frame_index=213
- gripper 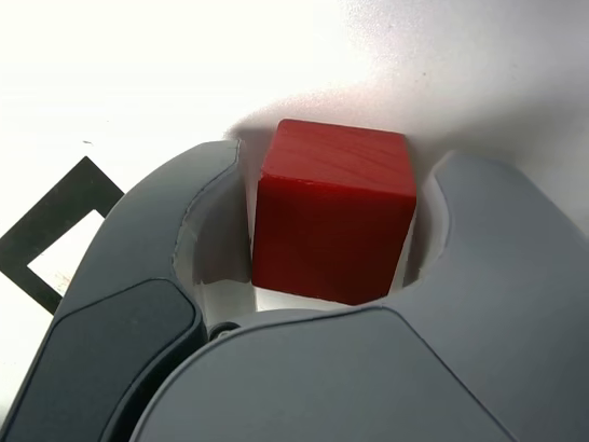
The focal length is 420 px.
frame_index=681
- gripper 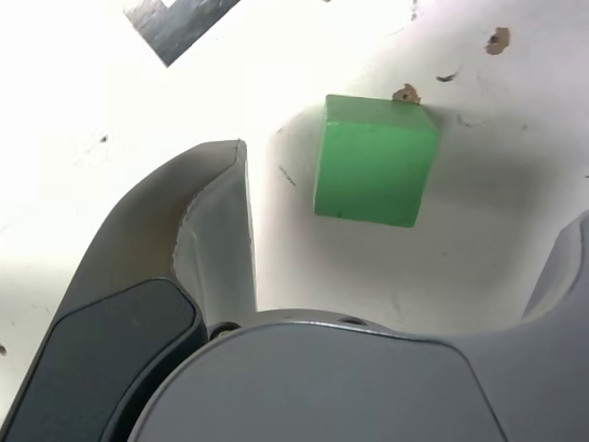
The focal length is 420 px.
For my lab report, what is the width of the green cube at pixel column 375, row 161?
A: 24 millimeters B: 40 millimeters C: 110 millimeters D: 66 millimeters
B
